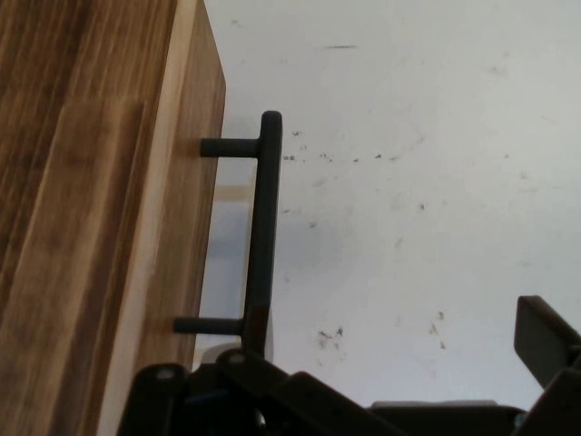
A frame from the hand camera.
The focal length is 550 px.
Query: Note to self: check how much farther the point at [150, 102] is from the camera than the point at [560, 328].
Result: 6.8 inches
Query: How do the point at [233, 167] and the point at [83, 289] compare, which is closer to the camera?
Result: The point at [83, 289]
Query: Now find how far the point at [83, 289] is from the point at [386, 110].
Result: 11.7 inches
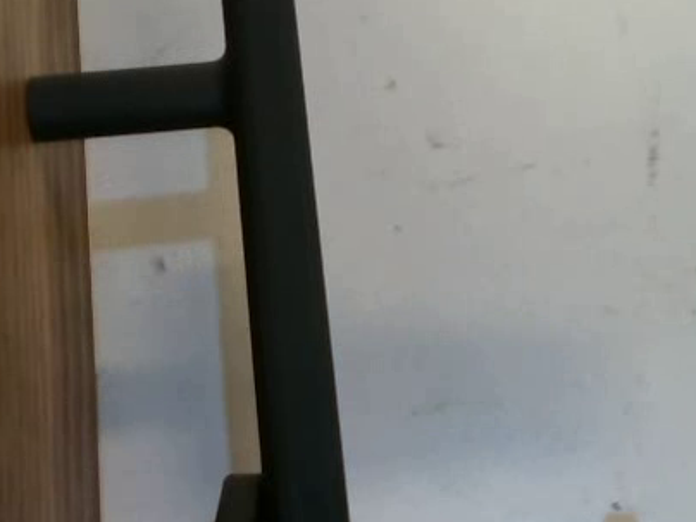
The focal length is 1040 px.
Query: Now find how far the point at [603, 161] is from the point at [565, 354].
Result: 2.1 inches
